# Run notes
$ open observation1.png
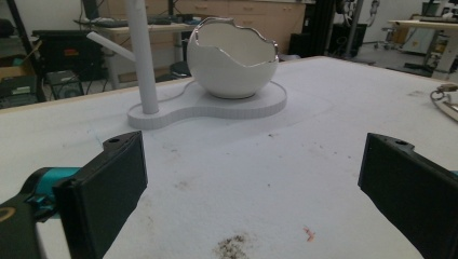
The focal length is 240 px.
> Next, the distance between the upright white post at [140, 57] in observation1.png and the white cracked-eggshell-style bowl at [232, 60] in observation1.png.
10.9 centimetres.
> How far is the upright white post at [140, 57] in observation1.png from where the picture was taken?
26.5 centimetres.
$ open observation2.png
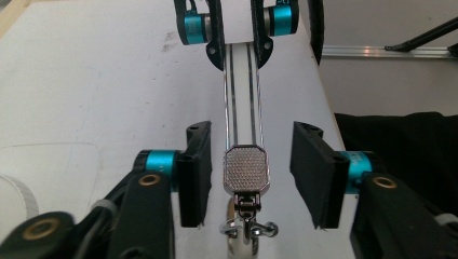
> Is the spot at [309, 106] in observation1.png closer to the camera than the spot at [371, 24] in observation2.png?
Yes.
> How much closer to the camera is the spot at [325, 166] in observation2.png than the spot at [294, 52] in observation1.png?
300.3 centimetres.
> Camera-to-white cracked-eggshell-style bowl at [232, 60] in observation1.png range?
29.4 centimetres.
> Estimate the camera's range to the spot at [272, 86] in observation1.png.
40.9 centimetres.
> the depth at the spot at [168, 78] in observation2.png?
32.1 centimetres.
